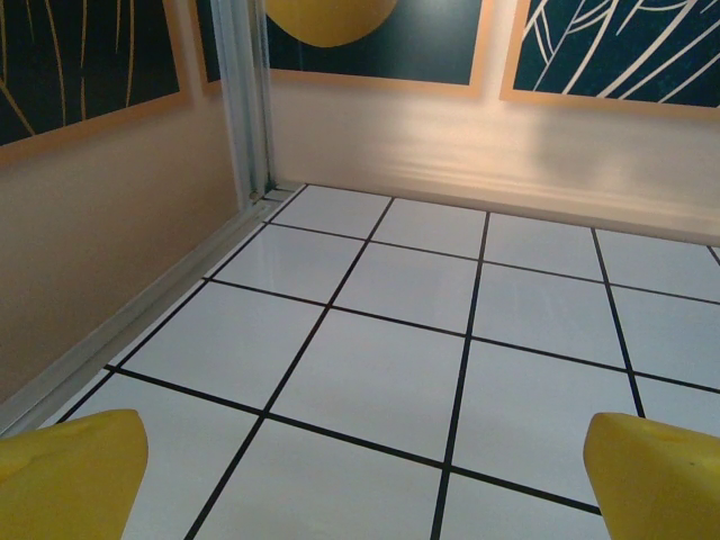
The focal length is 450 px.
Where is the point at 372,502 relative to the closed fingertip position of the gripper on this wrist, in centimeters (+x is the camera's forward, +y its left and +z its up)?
(10.8, -0.5, -7.0)

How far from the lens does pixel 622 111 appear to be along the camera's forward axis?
1.338 feet

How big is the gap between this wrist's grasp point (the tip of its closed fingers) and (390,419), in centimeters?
15.4

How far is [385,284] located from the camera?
346 mm

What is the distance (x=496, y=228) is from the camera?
16.73 inches

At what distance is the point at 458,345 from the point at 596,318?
4.31 inches

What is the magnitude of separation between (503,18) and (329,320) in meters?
0.317

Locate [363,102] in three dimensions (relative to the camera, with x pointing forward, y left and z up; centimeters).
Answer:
(47.4, -0.6, 18.1)

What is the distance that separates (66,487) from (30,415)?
21.4cm

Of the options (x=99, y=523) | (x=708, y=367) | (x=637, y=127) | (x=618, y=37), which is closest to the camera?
(x=99, y=523)

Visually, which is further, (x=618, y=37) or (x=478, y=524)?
(x=618, y=37)

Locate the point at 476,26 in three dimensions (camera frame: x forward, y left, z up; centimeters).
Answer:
(40.9, -11.0, 22.8)

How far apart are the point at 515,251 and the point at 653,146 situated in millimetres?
172

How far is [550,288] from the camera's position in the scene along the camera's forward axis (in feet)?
1.132

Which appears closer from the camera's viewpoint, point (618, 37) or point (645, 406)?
point (645, 406)

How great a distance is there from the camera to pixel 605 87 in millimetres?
403

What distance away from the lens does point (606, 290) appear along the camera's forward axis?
344mm

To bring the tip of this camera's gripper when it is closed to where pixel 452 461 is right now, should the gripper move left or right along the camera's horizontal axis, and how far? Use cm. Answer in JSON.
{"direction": "right", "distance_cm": 4.6}

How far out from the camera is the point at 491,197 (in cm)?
48.5

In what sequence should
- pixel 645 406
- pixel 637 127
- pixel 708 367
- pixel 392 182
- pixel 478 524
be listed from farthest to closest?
pixel 392 182
pixel 637 127
pixel 708 367
pixel 645 406
pixel 478 524

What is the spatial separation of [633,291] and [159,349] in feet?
1.141

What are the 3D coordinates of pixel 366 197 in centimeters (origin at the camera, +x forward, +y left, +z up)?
(47.8, -0.9, 8.1)

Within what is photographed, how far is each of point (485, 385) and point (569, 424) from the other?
0.048m

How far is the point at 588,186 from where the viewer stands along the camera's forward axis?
44.8 cm

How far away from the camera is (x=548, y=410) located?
0.811 feet

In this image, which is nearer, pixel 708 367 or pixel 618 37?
pixel 708 367

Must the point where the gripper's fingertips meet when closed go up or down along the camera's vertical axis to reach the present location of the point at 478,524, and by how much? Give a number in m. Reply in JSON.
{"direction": "down", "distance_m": 0.077}
